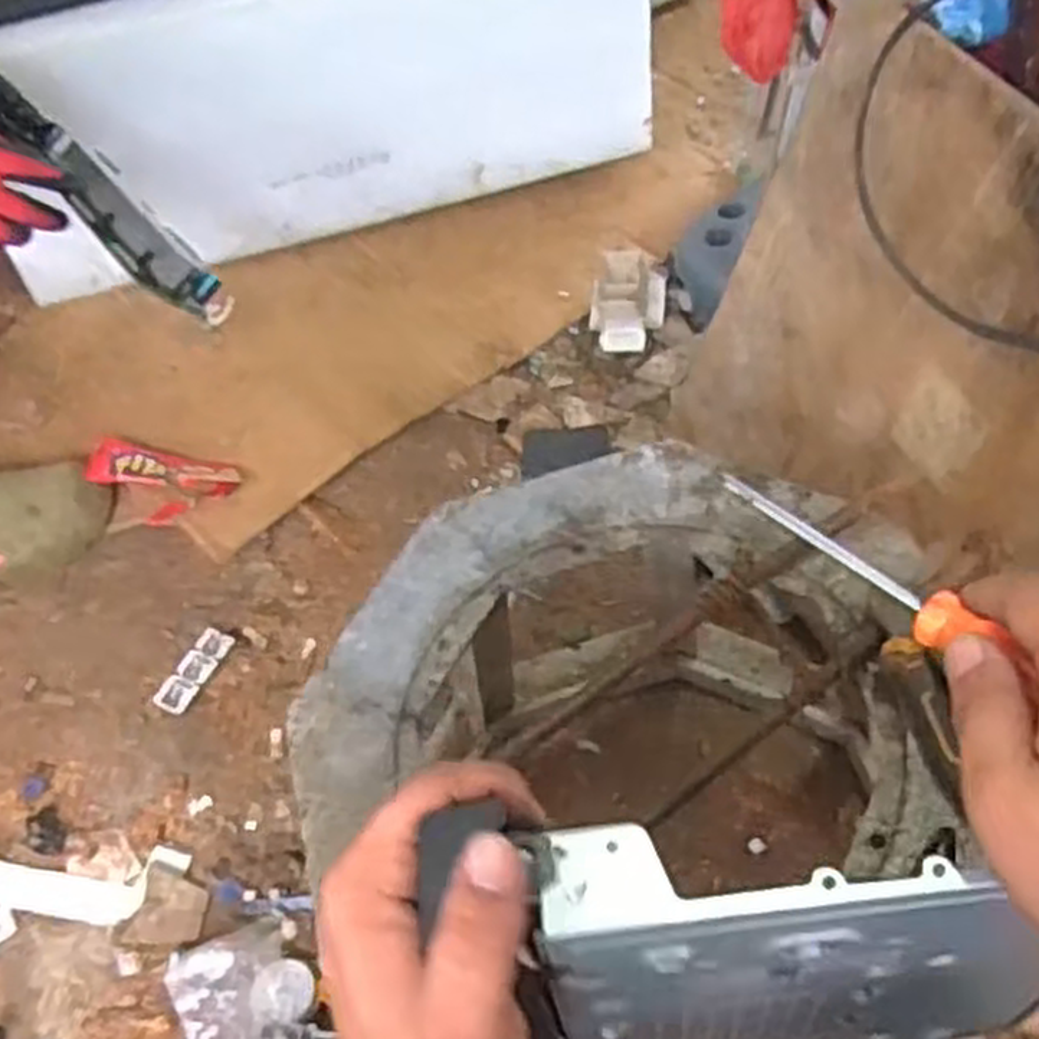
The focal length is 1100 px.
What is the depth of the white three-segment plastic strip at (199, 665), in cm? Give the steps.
Edge pixels: (225, 631), (164, 712)
True size ≈ 9.8 cm
Size in the image = sqrt((225 - 164)^2 + (712 - 631)^2) = 101 px
Depth = focal length * true size / size in the image = 1100 * 9.8 / 101 = 106.7 cm
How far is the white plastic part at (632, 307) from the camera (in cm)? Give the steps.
Edge pixels: (626, 247), (626, 354)
True size ≈ 12.8 cm
Size in the image = 354 - 247 = 107 px
Depth = focal length * true size / size in the image = 1100 * 12.8 / 107 = 131.6 cm
